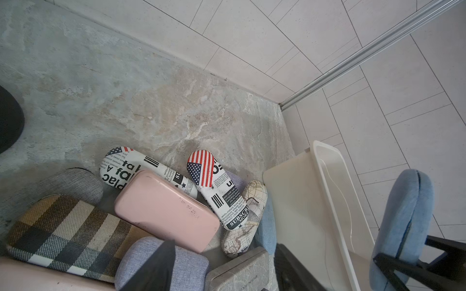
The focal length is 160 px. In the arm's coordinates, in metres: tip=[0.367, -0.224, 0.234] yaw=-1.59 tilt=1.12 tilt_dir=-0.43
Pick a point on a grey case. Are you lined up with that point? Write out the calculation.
Grey case: pixel (243, 275)
Going straight down, the gripper lands at: (147, 246)
Error right in the picture ≈ 0.172 m
Error up in the picture ≈ -0.041 m
Picture right, in the arm's axes = (cos(yaw), sin(yaw)) = (cos(-1.59), sin(-1.59)) = (-0.019, -1.000)
Picture up, in the arm's axes = (-sin(yaw), cos(yaw)) = (1.000, -0.019)
Move = error right * picture right + error up * picture up = 0.172 * (-0.019, -1.000) + (-0.041) * (1.000, -0.019) = (-0.044, -0.171) m
Goal = tip + move = (0.367, -0.224) + (-0.044, -0.171) = (0.323, -0.395) m
Length of the move = sqrt((-0.044)^2 + (-0.171)^2) = 0.177 m
Lined up (within 0.02 m)? 0.177 >= 0.02, so no
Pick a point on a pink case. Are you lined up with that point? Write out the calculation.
Pink case: pixel (151, 204)
Going straight down, the gripper lands at: (147, 246)
Error right in the picture ≈ -0.001 m
Error up in the picture ≈ 0.050 m
Picture right, in the arm's axes = (cos(yaw), sin(yaw)) = (cos(-1.59), sin(-1.59)) = (-0.019, -1.000)
Picture up, in the arm's axes = (-sin(yaw), cos(yaw)) = (1.000, -0.019)
Move = error right * picture right + error up * picture up = -0.001 * (-0.019, -1.000) + 0.050 * (1.000, -0.019) = (0.050, 0.000) m
Goal = tip + move = (0.367, -0.224) + (0.050, 0.000) = (0.417, -0.224) m
Length of the move = sqrt(0.050^2 + 0.000^2) = 0.050 m
Lined up (within 0.02 m)? 0.050 >= 0.02, so no
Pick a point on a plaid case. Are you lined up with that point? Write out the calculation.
Plaid case: pixel (67, 237)
Going straight down, the gripper lands at: (147, 246)
Error right in the picture ≈ -0.077 m
Error up in the picture ≈ 0.009 m
Picture right, in the arm's axes = (cos(yaw), sin(yaw)) = (cos(-1.59), sin(-1.59)) = (-0.019, -1.000)
Picture up, in the arm's axes = (-sin(yaw), cos(yaw)) = (1.000, -0.019)
Move = error right * picture right + error up * picture up = -0.077 * (-0.019, -1.000) + 0.009 * (1.000, -0.019) = (0.010, 0.077) m
Goal = tip + move = (0.367, -0.224) + (0.010, 0.077) = (0.377, -0.147) m
Length of the move = sqrt(0.010^2 + 0.077^2) = 0.078 m
Lined up (within 0.02 m)? 0.078 >= 0.02, so no
